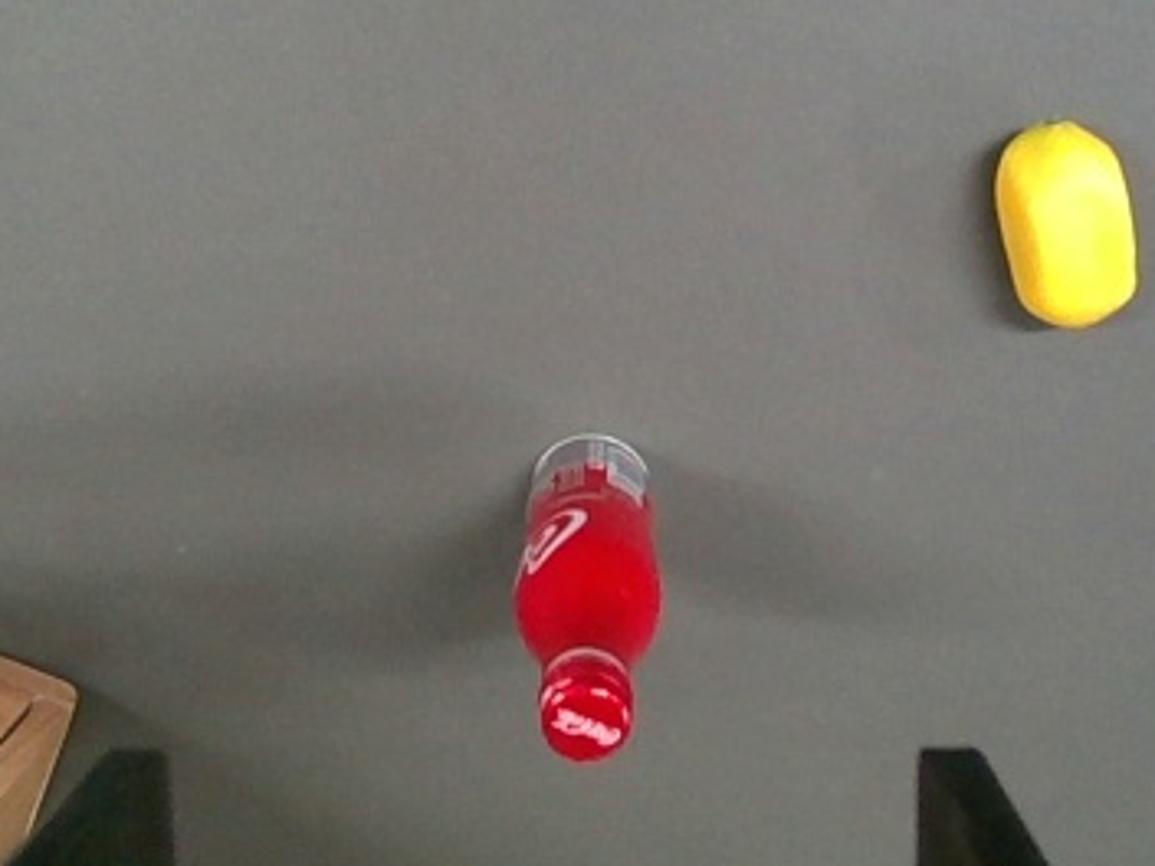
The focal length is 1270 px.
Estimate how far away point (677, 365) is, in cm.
53.7
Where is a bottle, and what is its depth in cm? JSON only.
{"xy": [588, 569], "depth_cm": 43.1}
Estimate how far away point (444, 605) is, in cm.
56.4
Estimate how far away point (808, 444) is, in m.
0.547
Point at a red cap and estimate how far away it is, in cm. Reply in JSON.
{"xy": [588, 697], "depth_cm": 37.5}
